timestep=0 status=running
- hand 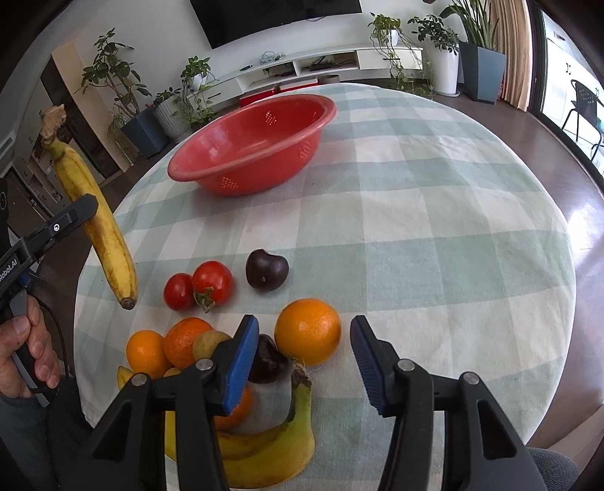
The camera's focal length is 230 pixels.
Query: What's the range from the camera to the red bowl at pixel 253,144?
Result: Roughly 28.9 centimetres
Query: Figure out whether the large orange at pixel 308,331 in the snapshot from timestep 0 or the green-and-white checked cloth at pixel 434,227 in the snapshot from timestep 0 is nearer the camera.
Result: The large orange
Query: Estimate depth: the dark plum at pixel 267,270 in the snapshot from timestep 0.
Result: Roughly 15.2 centimetres
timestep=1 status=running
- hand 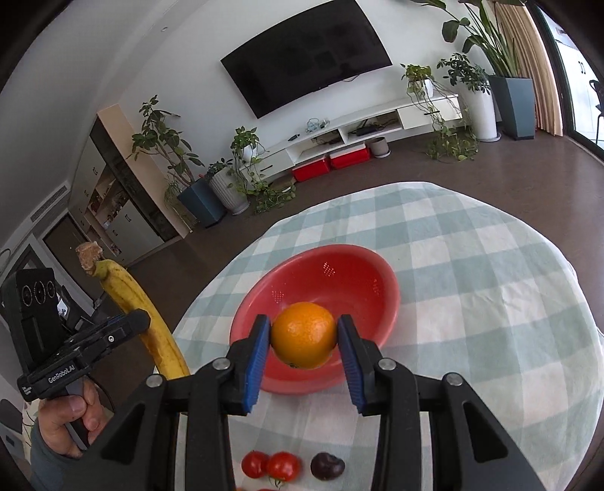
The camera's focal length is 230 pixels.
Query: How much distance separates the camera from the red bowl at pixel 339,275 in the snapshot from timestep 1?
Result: Roughly 30.0 centimetres
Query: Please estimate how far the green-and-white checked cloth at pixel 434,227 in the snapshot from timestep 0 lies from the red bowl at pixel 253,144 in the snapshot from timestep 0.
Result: Roughly 25.7 centimetres
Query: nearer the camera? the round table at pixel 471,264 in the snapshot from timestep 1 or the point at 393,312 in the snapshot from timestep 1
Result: The point at 393,312 in the snapshot from timestep 1
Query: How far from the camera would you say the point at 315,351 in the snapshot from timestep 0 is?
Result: Roughly 11.1 centimetres
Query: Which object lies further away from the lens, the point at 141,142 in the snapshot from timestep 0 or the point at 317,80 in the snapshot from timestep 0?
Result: The point at 141,142 in the snapshot from timestep 0
